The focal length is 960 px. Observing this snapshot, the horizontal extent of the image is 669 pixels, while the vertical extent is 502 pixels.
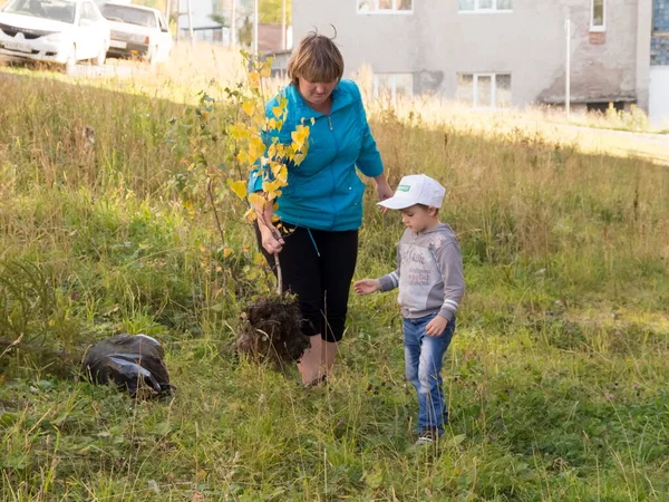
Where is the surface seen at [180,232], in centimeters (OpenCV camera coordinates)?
(-114, -14, 707)

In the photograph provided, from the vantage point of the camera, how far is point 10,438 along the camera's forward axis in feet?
12.7

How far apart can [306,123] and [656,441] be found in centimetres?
228

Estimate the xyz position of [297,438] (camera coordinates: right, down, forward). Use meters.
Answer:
(-0.17, 0.83, 4.25)

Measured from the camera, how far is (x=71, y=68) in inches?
666

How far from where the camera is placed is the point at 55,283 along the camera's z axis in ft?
20.5

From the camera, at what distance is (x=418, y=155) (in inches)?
407

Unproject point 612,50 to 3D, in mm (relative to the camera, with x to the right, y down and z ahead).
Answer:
(8838, -6359, 30500)

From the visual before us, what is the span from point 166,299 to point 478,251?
332cm

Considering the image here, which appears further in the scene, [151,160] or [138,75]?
[138,75]

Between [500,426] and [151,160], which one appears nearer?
[500,426]

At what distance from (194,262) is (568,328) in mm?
2606

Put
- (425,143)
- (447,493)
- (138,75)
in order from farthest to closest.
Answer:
(138,75)
(425,143)
(447,493)

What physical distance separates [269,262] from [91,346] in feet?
3.41

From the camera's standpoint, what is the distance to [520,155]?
11742mm

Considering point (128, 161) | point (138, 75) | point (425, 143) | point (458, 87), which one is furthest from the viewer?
point (458, 87)

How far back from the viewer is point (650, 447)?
441 cm

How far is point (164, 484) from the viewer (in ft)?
12.3

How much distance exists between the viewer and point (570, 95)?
3008cm

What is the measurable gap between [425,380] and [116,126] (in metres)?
5.87

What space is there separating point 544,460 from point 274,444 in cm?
122

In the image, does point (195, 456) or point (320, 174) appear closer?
point (195, 456)

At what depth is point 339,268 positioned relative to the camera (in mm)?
5039
